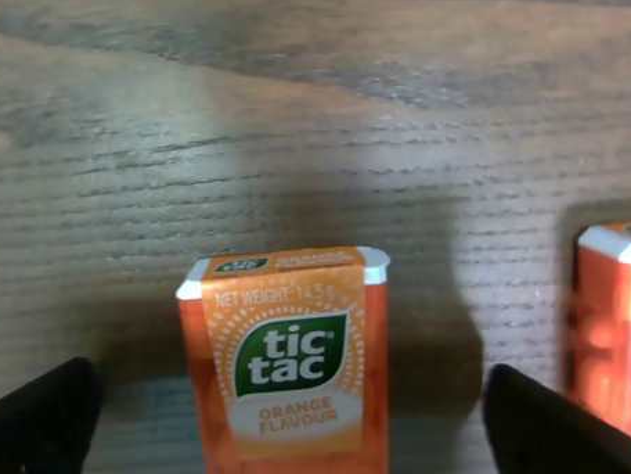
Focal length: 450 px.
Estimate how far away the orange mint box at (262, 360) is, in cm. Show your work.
Actual span ≈ 3.7 cm
Edges: (188, 360), (386, 360)
Apparent span = 386 − 188 = 198 px
Distance from the camera = focal length × actual span / apparent span = 450 × 3.7 / 198 = 8.4 cm
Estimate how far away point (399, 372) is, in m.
0.10
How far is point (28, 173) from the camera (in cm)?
9.1
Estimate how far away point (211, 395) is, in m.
0.08
